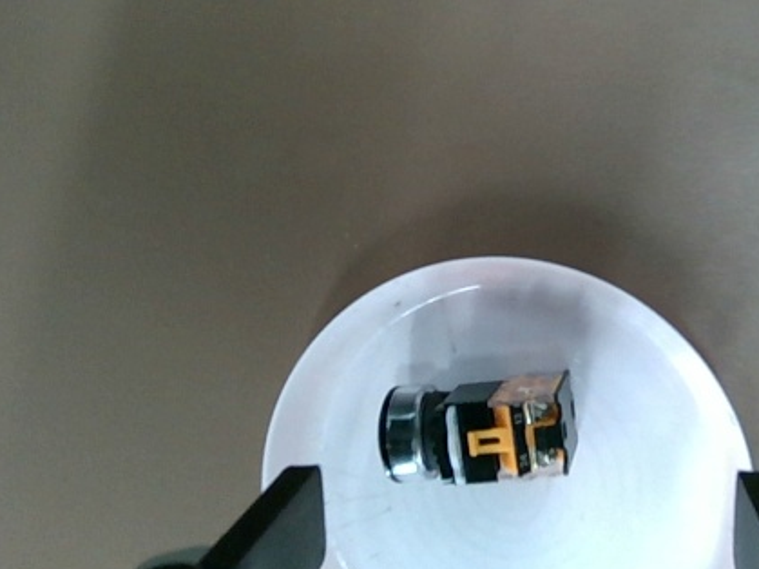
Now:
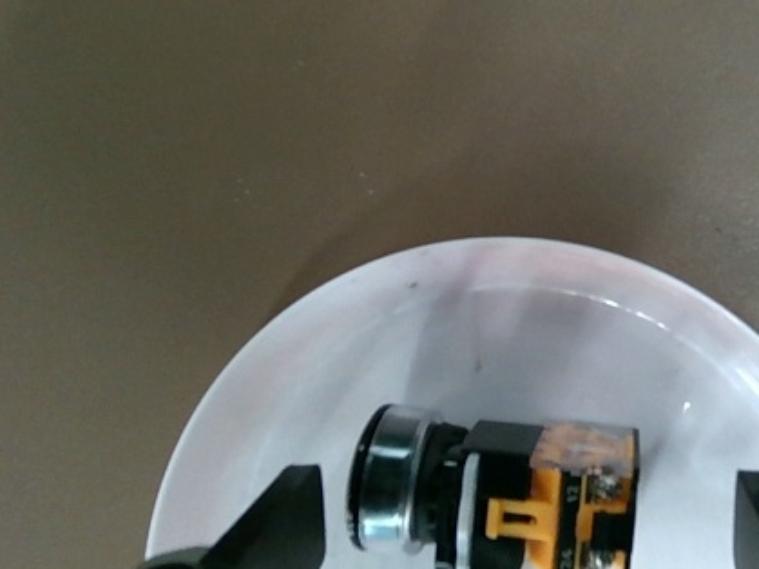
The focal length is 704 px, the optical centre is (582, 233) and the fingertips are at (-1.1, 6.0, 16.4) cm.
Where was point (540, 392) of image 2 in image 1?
[499, 357]
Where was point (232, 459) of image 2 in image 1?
[305, 444]
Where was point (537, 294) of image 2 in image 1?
[482, 293]
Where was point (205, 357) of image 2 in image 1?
[270, 380]
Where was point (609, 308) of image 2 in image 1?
[533, 293]
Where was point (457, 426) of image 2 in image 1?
[443, 391]
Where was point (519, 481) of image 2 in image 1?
[484, 418]
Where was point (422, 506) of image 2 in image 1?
[428, 446]
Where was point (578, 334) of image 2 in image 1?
[516, 314]
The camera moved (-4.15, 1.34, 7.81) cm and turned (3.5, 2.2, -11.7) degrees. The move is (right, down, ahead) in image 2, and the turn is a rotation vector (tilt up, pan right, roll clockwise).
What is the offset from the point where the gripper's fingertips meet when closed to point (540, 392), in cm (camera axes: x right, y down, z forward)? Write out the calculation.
In image 1: (499, 357)
Lens distortion: small
With the camera's turn undone = (499, 357) rotated by (-3.5, -2.2, 11.7) degrees = (442, 380)
Parallax in x = 442 − 540 = -98 px
Pixels from centre = 442 − 582 = -140 px
Depth = (focal length × move right − pixels from centre × move ahead) / parallax = (704 × (-4.15) − (-140) × 7.81) / (-98) = (-2921.6 − (-1093.4)) / (-98) = -1828.2 / (-98) = 18.7 cm
Right of the camera = (x − centre x) × depth / focal length = (540 − 582) × 18.7 / 704 = -1.1 cm
Down from the camera = (y − centre y) × depth / focal length = (392 − 233) × 18.7 / 704 = 4.2 cm
From the fingertips = (right, down, depth) − fingertips = (-1.1, 4.2, 18.7) − (-1.1, 6.0, 16.4) = (0.0, -1.8, 2.3) cm
Would the fingertips close on that exact spot? no
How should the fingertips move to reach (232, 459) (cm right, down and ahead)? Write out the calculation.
In image 1: (305, 444)
Lens distortion: small
With the camera's turn undone = (305, 444) rotated by (-3.5, -2.2, 11.7) degrees = (225, 429)
Parallax in y = 429 − 459 = -30 px
Pixels from centre = 429 − 233 = 196 px
Depth = (focal length × move down − pixels from centre × move ahead) / parallax = (704 × 1.34 − 196 × 7.81) / (-30) = (943.36 − 1530.76) / (-30) = -587.4 / (-30) = 19.6 cm
Right of the camera = (x − centre x) × depth / focal length = (232 − 582) × 19.6 / 704 = -9.7 cm
Down from the camera = (y − centre y) × depth / focal length = (459 − 233) × 19.6 / 704 = 6.3 cm
From the fingertips = (right, down, depth) − fingertips = (-9.7, 6.3, 19.6) − (-1.1, 6.0, 16.4) = (-8.6, 0.3, 3.2) cm
Would the fingertips close on that exact spot? no
